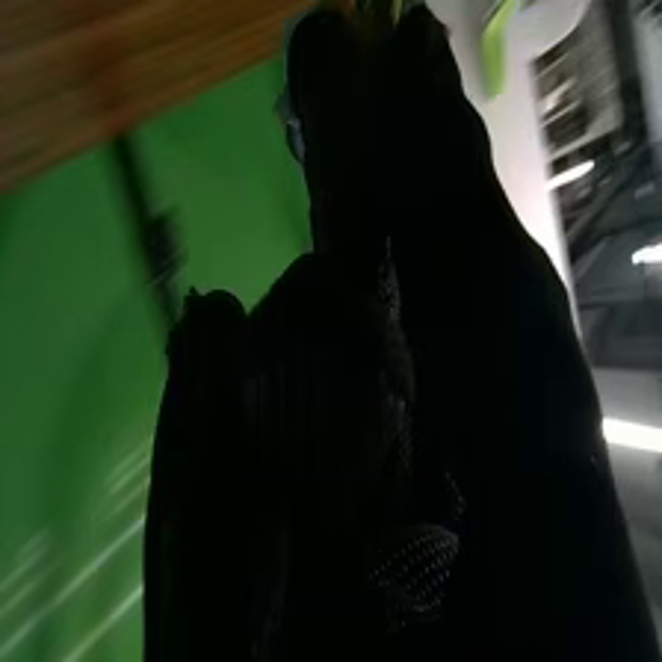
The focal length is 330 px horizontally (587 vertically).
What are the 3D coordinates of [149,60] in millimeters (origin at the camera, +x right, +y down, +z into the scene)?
(-125, -102, 224)

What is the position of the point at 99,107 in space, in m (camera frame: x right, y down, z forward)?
(-0.165, -0.087, 0.233)

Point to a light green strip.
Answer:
[500, 51]

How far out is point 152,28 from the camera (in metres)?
0.20

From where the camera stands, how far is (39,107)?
0.669 feet

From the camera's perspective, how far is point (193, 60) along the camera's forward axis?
0.825ft

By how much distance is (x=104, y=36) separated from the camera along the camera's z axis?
189mm

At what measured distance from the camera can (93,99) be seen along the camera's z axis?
22.1 centimetres

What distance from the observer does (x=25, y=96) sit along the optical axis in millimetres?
191

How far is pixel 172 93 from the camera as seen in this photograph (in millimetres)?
268

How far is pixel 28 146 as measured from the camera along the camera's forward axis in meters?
0.23
